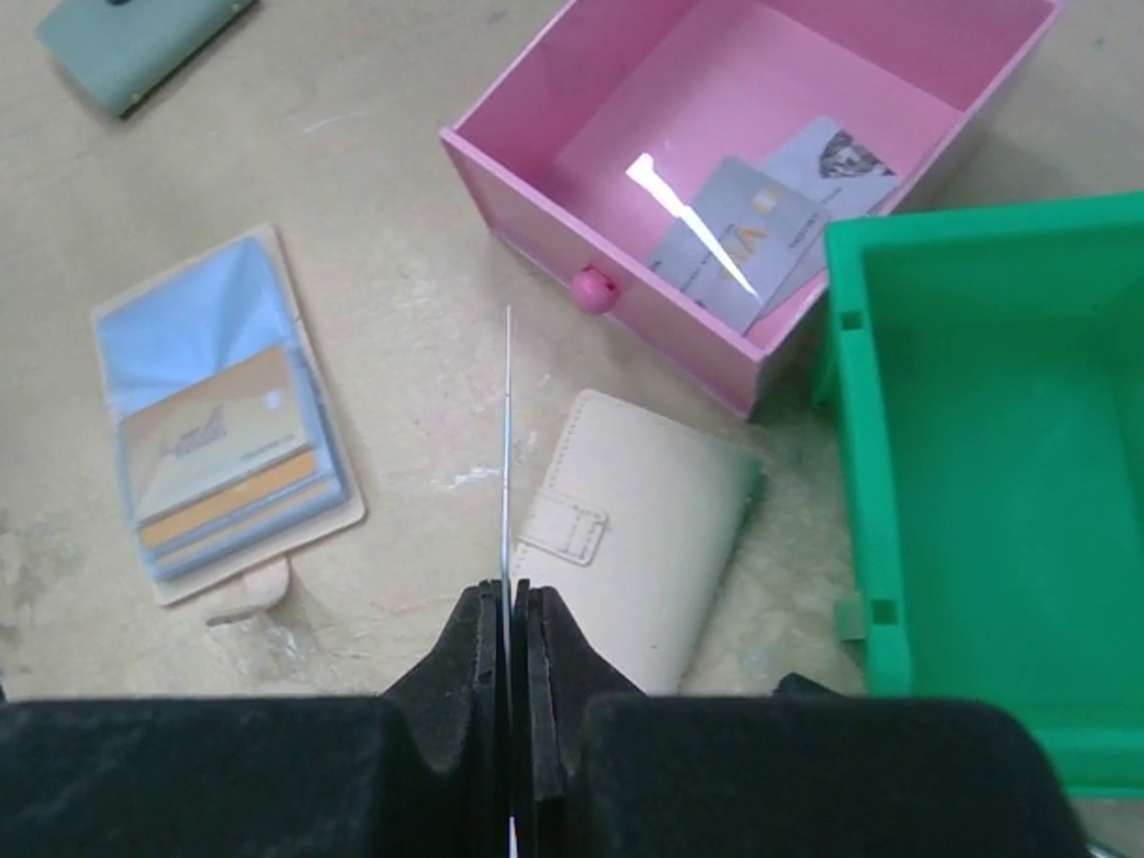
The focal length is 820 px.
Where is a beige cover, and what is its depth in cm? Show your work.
Pixel: (641, 501)
Edges: (532, 505), (718, 580)
Apparent size = √((718 − 532)² + (580 − 505)²) = 201 px
Physical size ≈ 7.4 cm
Distance from the camera = focal length × physical size / apparent size = 820 × 7.4 / 201 = 30.2 cm
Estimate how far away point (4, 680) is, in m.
0.369
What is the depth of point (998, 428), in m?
0.310
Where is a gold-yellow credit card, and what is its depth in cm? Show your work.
Pixel: (205, 437)
Edges: (128, 474), (296, 394)
Apparent size = √((296 − 128)² + (474 − 394)²) = 186 px
Physical size ≈ 8.5 cm
Distance from the camera = focal length × physical size / apparent size = 820 × 8.5 / 186 = 37.5 cm
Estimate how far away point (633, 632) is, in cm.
29.1
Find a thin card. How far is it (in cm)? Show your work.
Pixel: (751, 221)
Edges: (692, 204), (787, 276)
Apparent size = √((787 − 692)² + (276 − 204)²) = 119 px
Physical size ≈ 5.3 cm
Distance from the camera = focal length × physical size / apparent size = 820 × 5.3 / 119 = 36.5 cm
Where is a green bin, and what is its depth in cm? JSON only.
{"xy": [1064, 338], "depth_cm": 30.7}
